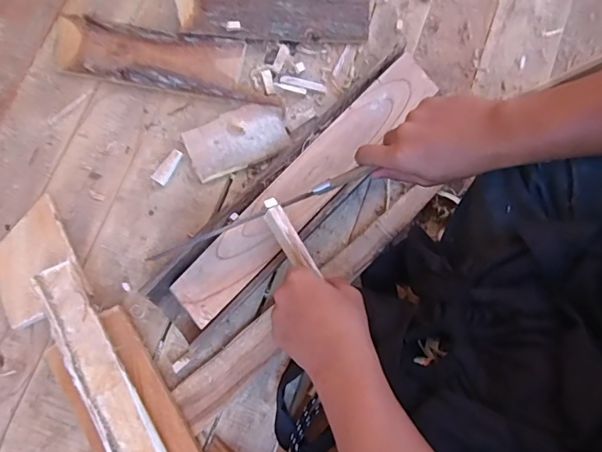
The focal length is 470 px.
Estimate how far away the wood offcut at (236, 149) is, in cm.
57.8
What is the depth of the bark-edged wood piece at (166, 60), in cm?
60.5
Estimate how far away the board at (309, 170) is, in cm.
52.4
